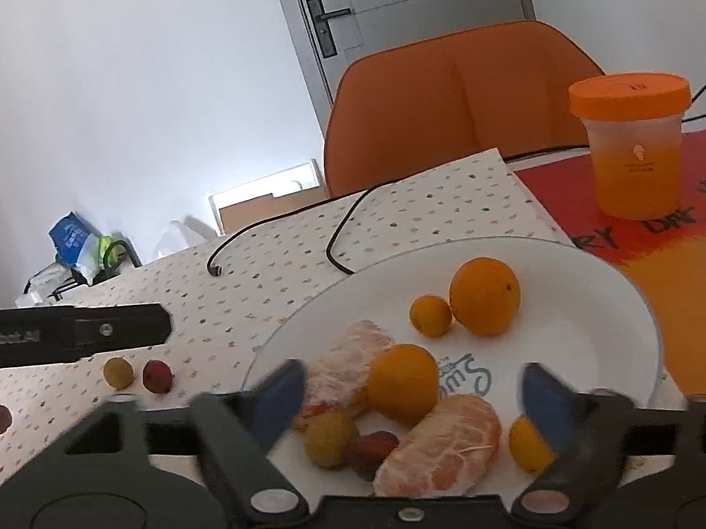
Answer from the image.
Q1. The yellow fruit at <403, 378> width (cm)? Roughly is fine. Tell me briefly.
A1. 3 cm or so.

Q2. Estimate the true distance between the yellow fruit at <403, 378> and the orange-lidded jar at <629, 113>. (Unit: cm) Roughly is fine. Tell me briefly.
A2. Estimated: 24 cm.

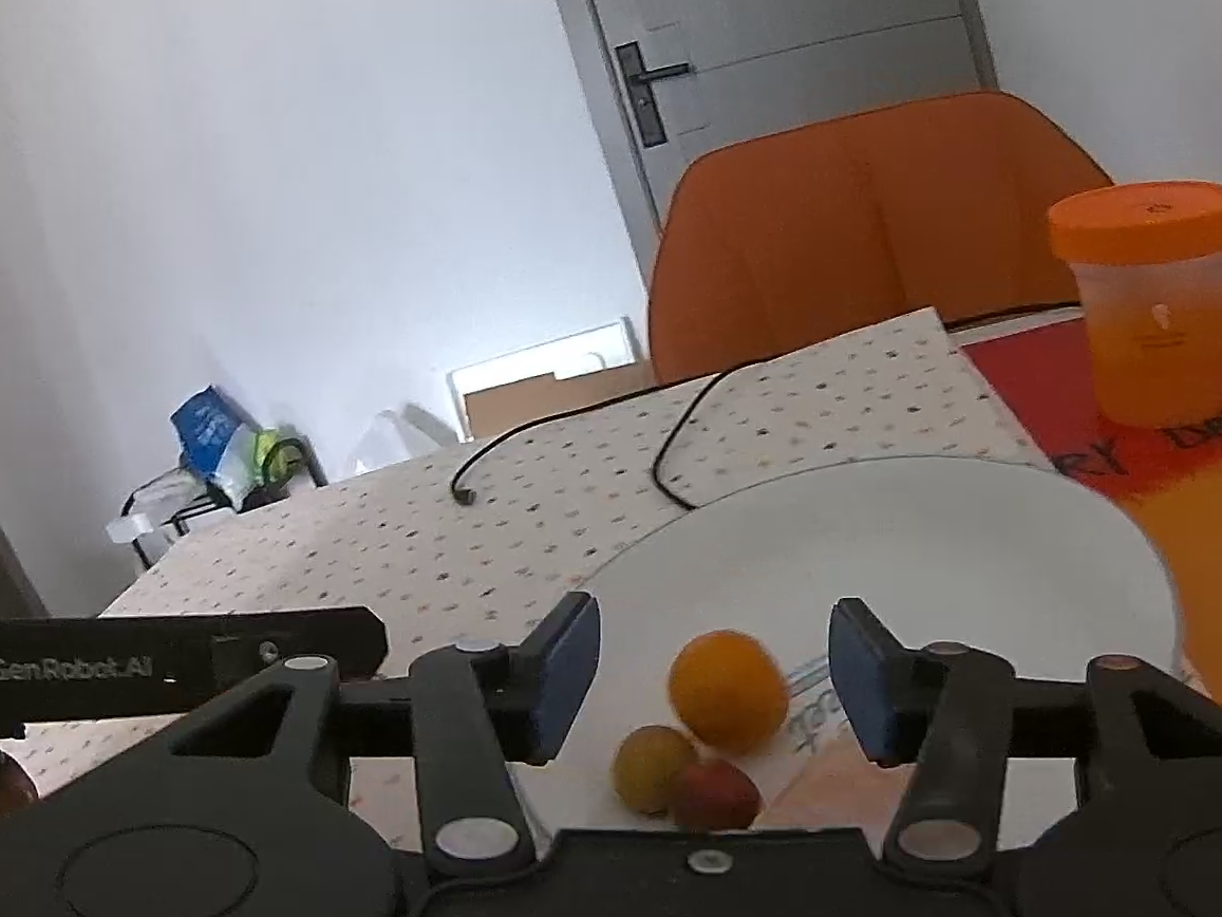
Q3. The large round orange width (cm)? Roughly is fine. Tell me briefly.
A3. 4 cm or so.

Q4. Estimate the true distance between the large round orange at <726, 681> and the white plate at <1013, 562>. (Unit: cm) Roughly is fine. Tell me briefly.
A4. Estimated: 11 cm.

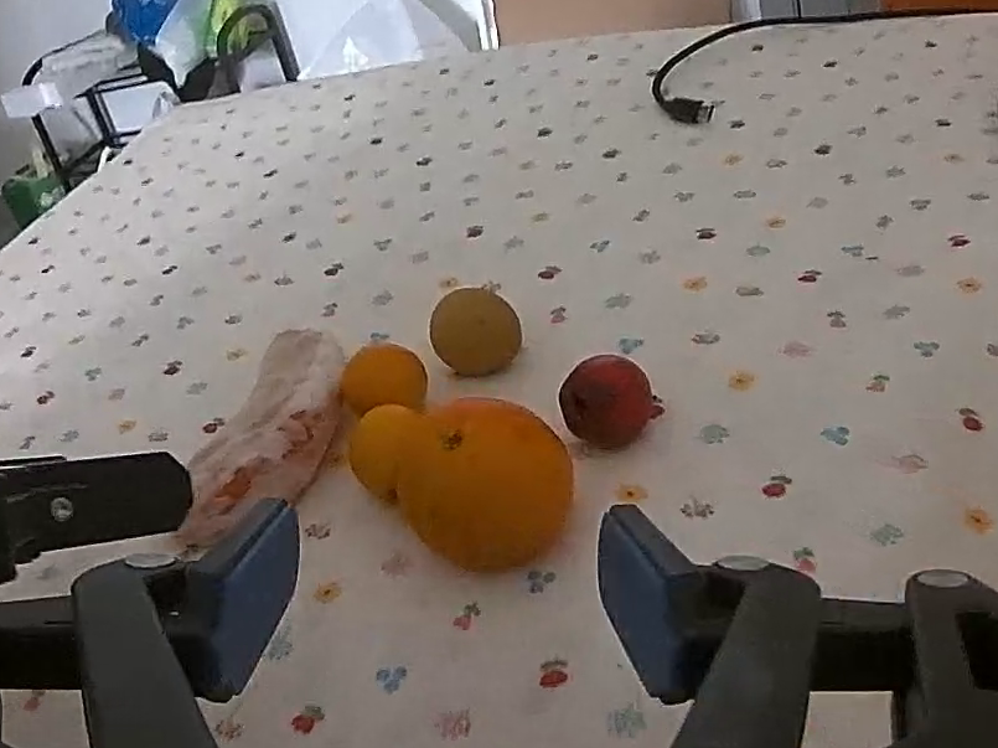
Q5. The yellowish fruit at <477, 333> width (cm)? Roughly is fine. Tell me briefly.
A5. 3 cm or so.

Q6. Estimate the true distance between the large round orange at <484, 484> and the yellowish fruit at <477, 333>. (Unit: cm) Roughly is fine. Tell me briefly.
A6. Estimated: 8 cm.

